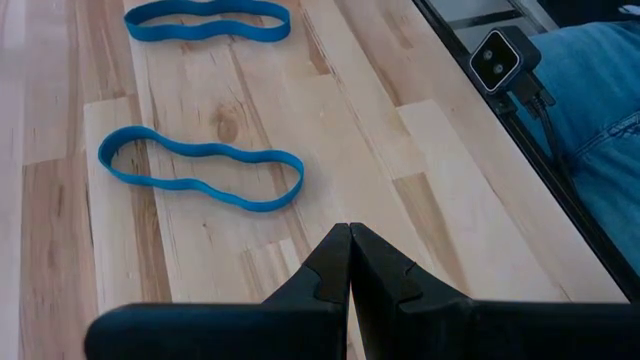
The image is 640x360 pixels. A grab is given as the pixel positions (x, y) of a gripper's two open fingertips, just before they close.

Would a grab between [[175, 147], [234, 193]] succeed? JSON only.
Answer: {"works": false, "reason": "too_narrow"}

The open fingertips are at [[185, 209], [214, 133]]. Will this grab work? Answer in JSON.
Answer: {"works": true}

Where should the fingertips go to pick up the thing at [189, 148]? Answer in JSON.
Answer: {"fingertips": [[190, 207], [216, 136]]}

